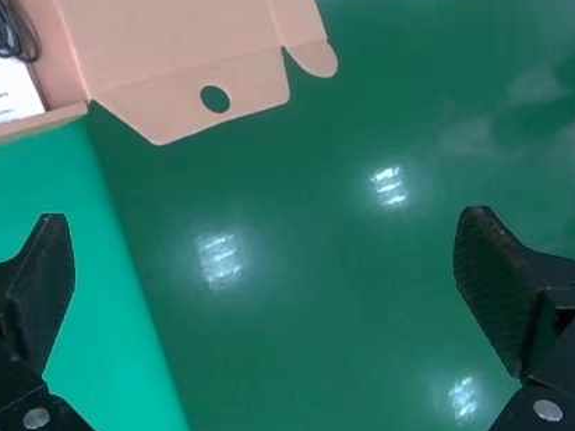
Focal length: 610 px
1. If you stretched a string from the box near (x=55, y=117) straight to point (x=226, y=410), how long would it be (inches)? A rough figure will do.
Approximately 11 inches.
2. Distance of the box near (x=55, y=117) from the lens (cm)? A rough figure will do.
Approximately 35 centimeters.
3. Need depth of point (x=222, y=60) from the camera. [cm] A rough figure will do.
Approximately 43 centimeters.
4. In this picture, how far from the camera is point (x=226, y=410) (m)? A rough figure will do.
Approximately 0.49 meters.
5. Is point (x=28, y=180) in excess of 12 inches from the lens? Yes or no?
Yes.
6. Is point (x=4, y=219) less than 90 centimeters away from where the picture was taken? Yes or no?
Yes.
